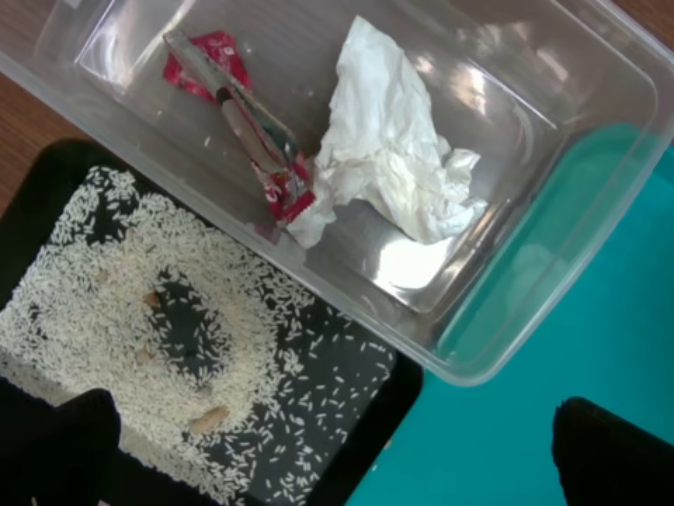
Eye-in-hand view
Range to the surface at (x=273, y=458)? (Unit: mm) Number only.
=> 322
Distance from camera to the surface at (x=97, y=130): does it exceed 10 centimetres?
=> yes
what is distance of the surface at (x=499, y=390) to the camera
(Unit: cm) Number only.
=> 32.2
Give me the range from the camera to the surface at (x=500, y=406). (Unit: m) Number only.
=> 0.323
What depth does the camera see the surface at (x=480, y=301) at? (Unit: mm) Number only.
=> 304
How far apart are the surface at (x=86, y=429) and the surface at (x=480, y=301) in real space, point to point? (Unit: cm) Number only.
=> 26.2
